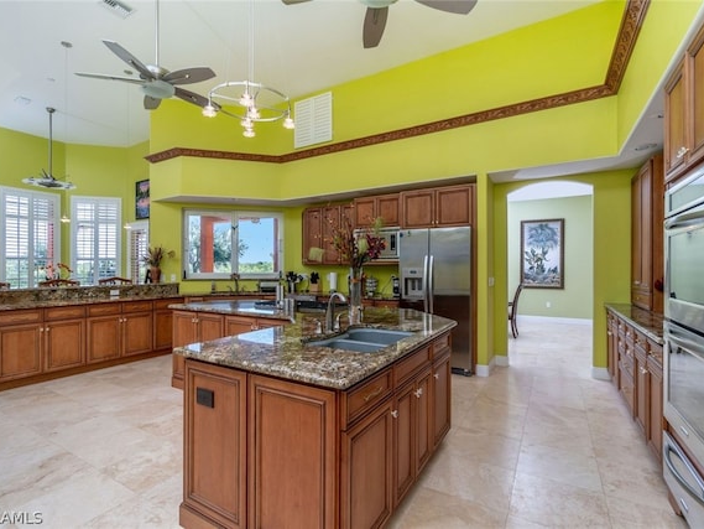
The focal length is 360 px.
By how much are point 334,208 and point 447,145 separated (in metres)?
2.08

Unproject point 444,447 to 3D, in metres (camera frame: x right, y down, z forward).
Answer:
(0.71, 1.40, 2.77)

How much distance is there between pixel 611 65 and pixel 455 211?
2068mm

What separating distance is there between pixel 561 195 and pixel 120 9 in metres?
8.32

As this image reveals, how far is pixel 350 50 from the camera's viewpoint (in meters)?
4.83

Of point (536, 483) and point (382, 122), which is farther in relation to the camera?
point (382, 122)

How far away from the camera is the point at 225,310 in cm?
382

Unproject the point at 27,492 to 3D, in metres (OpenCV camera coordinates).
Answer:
(-1.99, 1.40, 2.21)

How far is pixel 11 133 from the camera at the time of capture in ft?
23.4

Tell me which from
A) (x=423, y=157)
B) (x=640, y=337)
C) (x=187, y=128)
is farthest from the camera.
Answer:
(x=187, y=128)

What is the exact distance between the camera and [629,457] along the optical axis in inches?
104

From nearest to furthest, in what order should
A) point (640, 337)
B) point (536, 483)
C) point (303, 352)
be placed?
point (303, 352) → point (536, 483) → point (640, 337)

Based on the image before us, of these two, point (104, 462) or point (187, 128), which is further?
point (187, 128)

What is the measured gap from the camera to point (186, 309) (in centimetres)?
409

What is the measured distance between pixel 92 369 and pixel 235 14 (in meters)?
4.79

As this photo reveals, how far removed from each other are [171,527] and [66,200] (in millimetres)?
8347

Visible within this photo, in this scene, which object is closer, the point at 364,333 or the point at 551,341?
the point at 364,333

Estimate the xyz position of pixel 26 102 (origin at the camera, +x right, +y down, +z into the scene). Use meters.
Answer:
(-5.57, -2.77, 6.15)

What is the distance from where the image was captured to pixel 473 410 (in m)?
3.47

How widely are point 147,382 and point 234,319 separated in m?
1.61

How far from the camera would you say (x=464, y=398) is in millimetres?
3778

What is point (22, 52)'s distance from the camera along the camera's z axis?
476 cm

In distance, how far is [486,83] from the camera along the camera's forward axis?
459 cm
